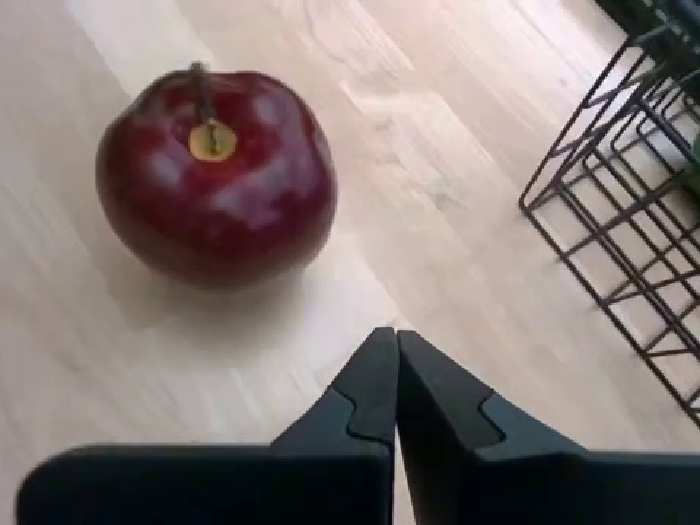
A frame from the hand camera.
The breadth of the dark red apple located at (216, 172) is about 70mm.
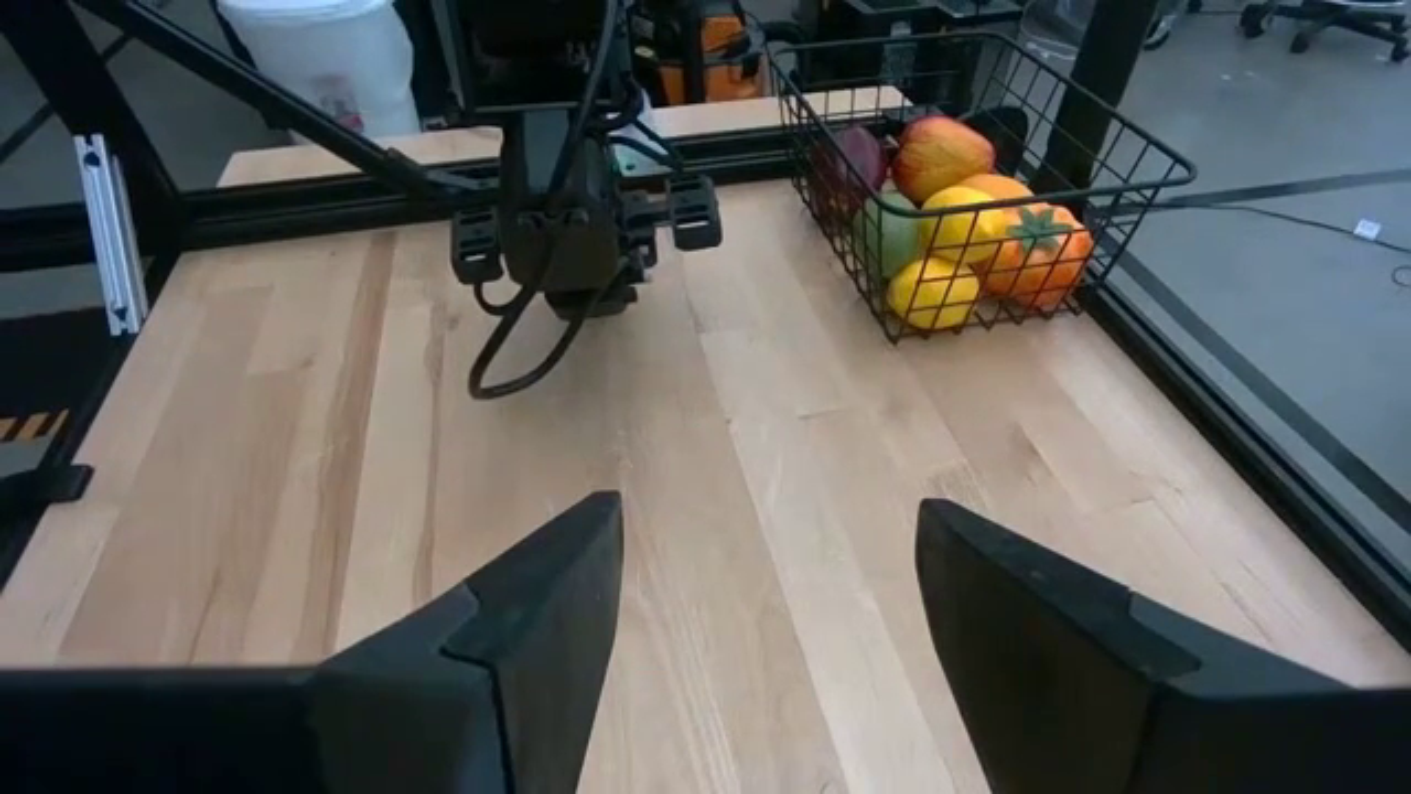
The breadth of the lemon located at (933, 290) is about 59mm.
